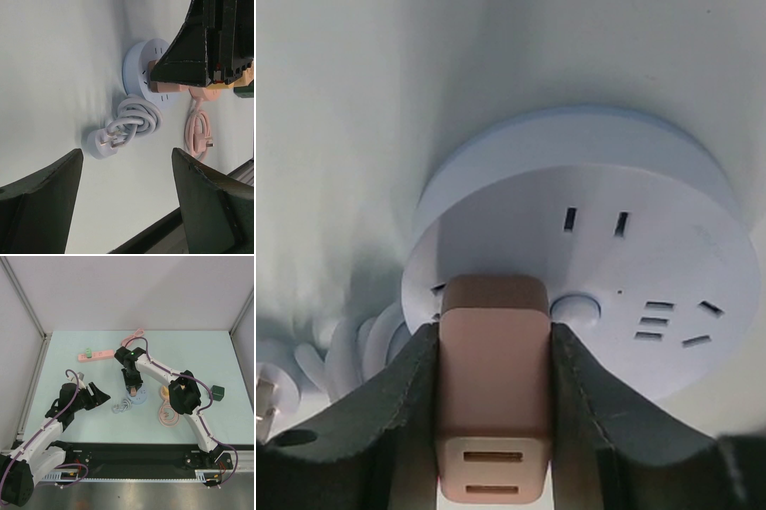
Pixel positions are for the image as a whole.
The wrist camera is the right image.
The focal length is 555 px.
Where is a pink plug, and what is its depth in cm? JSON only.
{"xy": [493, 400], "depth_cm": 12.2}
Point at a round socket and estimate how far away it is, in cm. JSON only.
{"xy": [632, 245], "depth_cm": 14.5}
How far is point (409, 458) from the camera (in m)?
0.09
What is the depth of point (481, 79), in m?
0.14
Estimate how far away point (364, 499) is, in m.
0.07
